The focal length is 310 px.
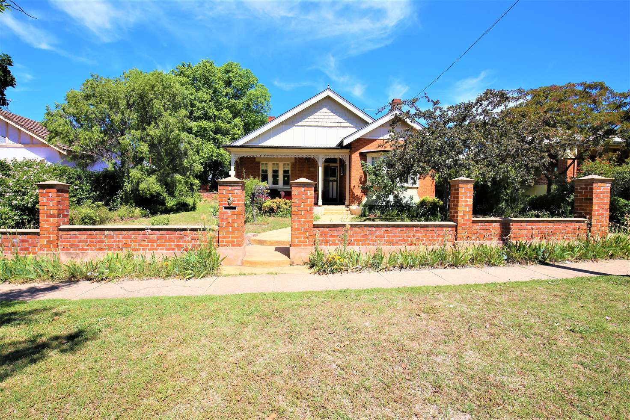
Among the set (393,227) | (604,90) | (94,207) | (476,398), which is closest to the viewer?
(476,398)

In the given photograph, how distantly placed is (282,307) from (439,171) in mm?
8189

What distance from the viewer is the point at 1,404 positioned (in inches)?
98.9

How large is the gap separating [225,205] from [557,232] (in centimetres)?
848

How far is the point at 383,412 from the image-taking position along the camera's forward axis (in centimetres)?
246

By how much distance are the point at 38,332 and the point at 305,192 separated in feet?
15.8

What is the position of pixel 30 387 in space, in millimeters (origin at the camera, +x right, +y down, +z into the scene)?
(-2479, 1544, 2701)

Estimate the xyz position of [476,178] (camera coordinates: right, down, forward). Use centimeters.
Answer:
(684, -133, 1310)

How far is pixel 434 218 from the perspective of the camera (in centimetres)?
1152

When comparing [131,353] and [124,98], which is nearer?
[131,353]

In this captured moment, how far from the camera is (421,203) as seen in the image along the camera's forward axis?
15.6 m

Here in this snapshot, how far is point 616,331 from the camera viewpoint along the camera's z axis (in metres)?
3.70

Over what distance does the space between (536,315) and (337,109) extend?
16051mm

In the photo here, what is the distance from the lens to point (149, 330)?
12.4 feet

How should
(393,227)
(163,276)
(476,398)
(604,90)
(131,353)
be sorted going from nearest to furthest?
(476,398)
(131,353)
(163,276)
(393,227)
(604,90)

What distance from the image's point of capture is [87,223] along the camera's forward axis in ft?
34.4

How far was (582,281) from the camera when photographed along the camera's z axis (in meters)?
5.71

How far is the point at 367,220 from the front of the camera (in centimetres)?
1328

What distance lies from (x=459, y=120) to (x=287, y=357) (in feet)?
34.0

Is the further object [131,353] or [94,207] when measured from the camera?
[94,207]

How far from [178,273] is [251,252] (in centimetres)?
193

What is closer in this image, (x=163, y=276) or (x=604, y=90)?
(x=163, y=276)

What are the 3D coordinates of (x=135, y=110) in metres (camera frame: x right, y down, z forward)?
(-8.44, -4.68, 14.55)
